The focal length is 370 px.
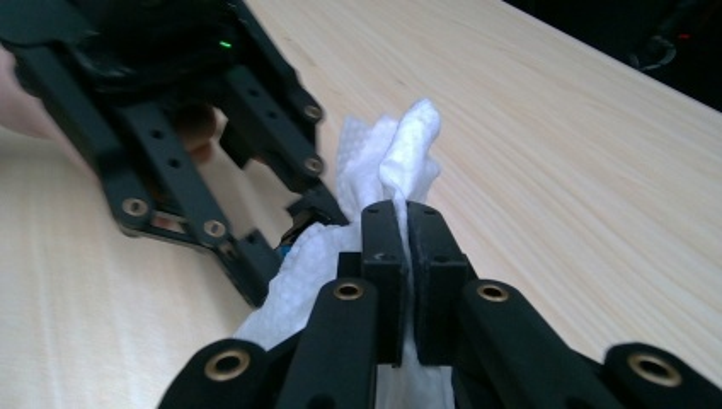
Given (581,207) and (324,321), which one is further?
(581,207)

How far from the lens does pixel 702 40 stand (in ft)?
4.61

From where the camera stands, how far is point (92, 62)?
108mm

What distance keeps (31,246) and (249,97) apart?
142 mm

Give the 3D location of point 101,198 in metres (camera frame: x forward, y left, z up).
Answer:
(0.204, 0.144, 0.003)

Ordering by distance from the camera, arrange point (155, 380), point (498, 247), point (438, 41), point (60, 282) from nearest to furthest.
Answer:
point (155, 380) → point (60, 282) → point (498, 247) → point (438, 41)

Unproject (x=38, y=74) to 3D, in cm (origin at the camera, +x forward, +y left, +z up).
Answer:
(10.1, 8.9, 3.6)

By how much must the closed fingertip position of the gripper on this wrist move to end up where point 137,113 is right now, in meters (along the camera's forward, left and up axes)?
(0.003, 0.079, 0.035)

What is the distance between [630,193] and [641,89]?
0.18 metres

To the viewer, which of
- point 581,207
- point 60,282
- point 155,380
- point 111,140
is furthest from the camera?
point 581,207

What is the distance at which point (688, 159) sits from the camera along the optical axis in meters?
0.29

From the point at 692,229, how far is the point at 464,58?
0.768 ft

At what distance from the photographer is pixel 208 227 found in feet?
0.37

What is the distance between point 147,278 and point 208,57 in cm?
10.9

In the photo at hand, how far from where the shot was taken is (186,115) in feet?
0.50

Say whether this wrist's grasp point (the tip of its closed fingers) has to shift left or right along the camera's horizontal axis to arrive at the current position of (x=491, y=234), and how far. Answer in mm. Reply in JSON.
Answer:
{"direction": "right", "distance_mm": 67}

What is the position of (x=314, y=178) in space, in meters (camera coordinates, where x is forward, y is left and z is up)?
(0.139, 0.017, 0.010)

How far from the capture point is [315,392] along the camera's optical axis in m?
0.05

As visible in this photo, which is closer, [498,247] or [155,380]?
[155,380]

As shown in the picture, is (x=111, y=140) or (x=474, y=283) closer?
(x=474, y=283)

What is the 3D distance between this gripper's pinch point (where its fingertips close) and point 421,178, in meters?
0.02

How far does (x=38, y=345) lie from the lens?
0.15 m

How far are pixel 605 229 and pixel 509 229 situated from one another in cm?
6.3

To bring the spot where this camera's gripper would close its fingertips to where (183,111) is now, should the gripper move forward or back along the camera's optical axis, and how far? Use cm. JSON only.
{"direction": "forward", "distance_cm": 3.7}

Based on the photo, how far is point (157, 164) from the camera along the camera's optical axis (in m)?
0.11

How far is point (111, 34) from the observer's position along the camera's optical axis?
4.40 inches

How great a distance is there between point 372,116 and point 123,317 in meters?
0.20
